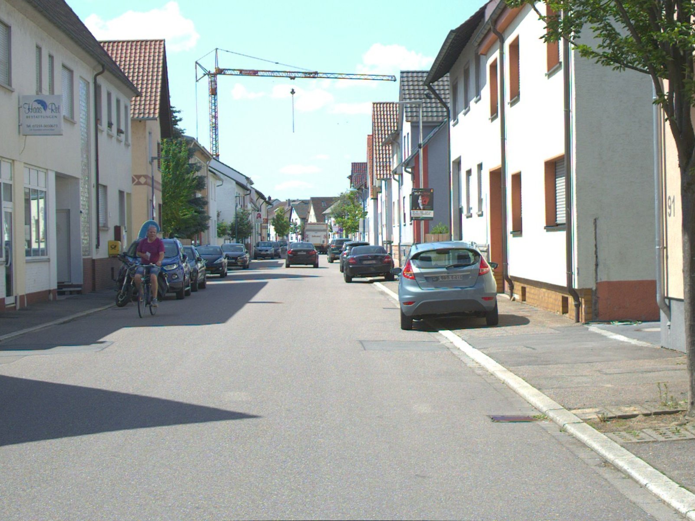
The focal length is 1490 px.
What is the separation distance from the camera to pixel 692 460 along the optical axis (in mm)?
10102

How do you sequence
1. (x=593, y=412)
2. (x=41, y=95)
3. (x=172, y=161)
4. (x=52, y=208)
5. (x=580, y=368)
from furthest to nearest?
1. (x=172, y=161)
2. (x=52, y=208)
3. (x=41, y=95)
4. (x=580, y=368)
5. (x=593, y=412)

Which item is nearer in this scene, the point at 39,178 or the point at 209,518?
the point at 209,518

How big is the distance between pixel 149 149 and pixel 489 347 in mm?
40600

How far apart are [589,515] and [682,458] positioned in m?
2.01

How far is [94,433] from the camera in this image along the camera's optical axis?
11.7m

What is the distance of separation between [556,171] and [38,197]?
41.8 ft

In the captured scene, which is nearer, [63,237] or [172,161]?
[63,237]

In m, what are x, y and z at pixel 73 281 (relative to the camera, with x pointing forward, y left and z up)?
(42.57, 7.84, -0.59)

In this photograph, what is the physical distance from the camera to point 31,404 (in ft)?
45.8

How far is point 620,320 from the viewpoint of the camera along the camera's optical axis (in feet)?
79.2

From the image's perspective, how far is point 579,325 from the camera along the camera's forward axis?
2423 cm

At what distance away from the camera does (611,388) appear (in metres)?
15.0

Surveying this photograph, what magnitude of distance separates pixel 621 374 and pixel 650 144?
8360mm

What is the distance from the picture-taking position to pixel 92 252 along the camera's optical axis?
42632 mm

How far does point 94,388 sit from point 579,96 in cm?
1182

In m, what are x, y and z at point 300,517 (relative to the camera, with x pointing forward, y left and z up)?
(8.31, 0.26, -1.42)

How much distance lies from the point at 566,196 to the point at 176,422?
644 inches

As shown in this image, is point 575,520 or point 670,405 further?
point 670,405

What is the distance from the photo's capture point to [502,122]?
37806 millimetres

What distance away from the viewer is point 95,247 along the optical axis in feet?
140

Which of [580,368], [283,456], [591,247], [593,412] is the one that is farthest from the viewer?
[591,247]

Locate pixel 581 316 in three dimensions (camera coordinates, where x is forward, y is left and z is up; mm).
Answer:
(25989, -4076, -964)
